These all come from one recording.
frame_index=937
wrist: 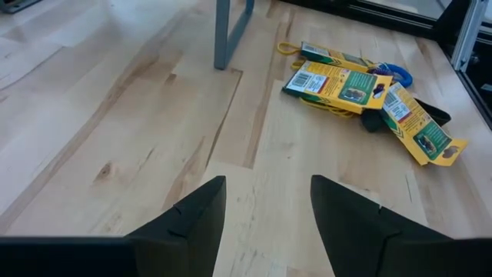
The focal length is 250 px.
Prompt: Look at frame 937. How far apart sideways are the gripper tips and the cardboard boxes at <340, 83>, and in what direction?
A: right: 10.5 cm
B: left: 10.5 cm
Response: A

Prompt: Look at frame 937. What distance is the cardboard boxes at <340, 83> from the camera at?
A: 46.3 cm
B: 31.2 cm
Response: B

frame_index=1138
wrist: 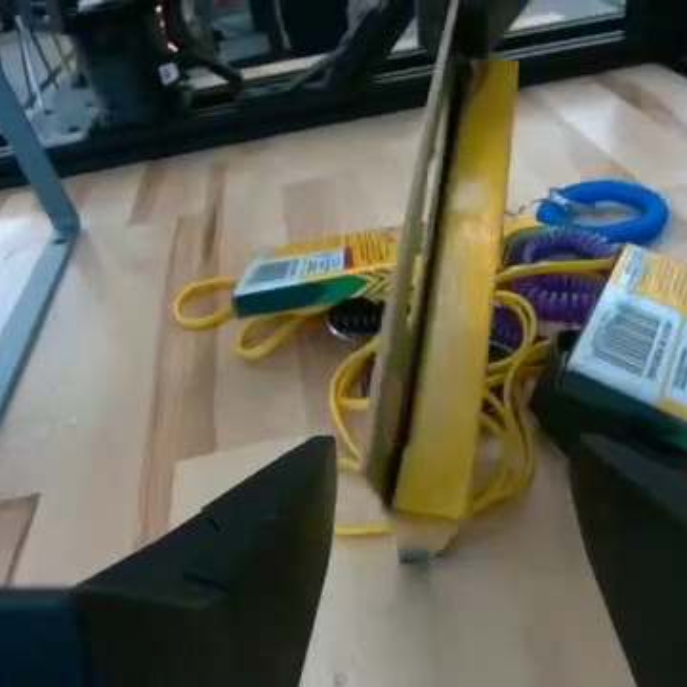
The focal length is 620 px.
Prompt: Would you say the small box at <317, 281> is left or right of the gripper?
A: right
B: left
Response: B

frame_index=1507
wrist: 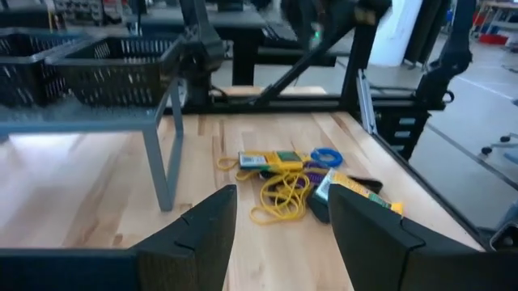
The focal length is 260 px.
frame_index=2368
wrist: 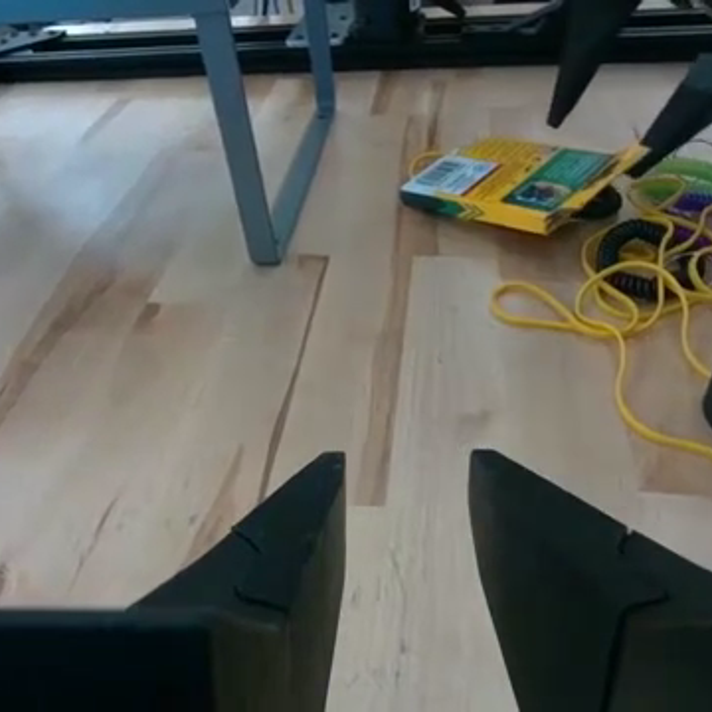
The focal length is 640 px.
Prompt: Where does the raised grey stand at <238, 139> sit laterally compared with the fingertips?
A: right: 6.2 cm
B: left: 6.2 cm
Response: B

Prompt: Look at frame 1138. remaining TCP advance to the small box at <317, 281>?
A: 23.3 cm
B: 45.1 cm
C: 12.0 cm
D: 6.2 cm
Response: C

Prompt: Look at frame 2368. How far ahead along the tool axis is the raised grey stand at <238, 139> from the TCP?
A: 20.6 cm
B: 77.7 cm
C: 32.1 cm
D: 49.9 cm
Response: A

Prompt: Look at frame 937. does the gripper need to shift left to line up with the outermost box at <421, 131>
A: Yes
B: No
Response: B

